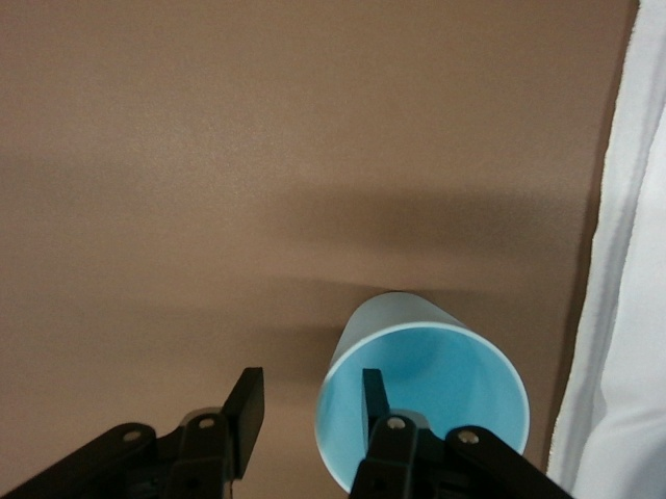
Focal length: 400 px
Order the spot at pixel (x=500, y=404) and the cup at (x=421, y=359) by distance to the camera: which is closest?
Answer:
spot at pixel (x=500, y=404)
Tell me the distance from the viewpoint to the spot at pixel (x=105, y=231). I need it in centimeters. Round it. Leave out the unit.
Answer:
21
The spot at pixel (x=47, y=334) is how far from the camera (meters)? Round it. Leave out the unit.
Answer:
0.22
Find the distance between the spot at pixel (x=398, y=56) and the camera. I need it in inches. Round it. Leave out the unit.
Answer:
8
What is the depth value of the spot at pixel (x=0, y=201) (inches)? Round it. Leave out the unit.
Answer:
8
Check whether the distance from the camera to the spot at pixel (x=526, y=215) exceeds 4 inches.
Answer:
yes
